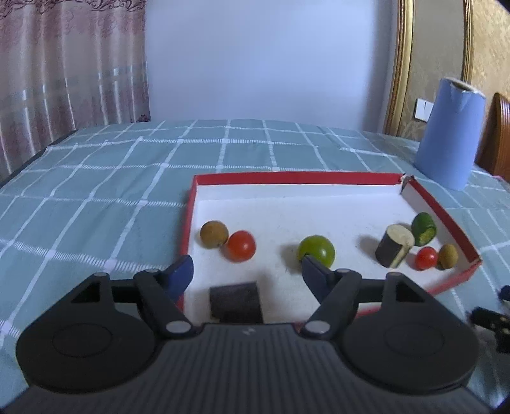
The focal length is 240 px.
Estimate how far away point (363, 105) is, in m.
0.926
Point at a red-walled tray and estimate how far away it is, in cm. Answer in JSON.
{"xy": [287, 177], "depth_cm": 28.9}
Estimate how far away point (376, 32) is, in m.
0.723
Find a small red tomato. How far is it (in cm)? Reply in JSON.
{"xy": [426, 258], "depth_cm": 19.1}
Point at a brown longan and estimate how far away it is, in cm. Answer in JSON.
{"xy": [214, 234], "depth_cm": 20.9}
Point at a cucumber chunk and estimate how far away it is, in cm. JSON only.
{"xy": [423, 228], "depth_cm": 22.0}
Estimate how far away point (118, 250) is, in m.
0.209
